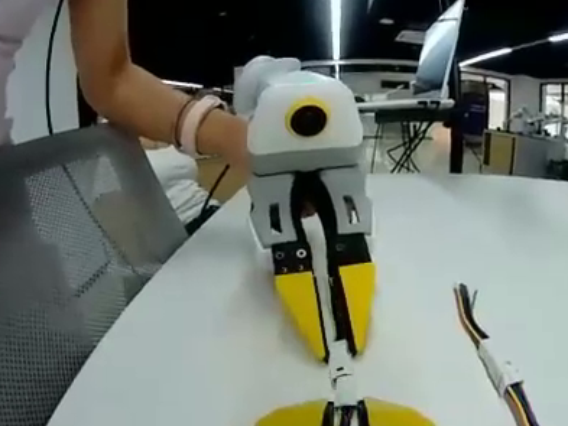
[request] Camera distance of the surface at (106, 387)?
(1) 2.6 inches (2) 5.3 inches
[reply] 2
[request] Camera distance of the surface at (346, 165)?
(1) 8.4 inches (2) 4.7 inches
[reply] 1
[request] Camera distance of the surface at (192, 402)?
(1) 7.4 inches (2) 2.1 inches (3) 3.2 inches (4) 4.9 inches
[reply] 4
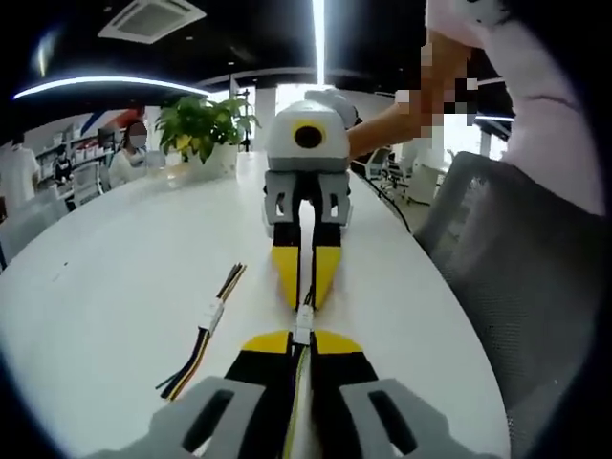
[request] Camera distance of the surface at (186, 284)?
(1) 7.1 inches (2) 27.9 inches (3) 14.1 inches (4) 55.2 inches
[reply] 1
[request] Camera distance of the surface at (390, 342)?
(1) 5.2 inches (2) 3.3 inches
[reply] 1
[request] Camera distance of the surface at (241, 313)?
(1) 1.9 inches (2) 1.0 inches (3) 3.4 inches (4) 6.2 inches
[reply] 4
